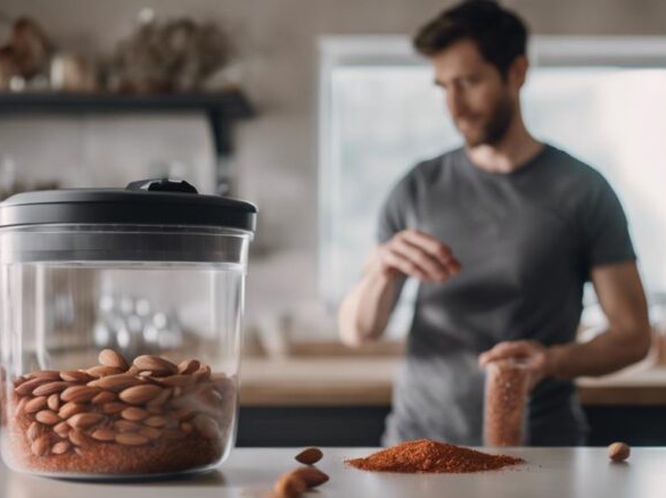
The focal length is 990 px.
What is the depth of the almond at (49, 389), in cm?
89.1
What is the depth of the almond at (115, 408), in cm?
87.8
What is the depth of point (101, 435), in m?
0.881
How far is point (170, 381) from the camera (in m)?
0.913
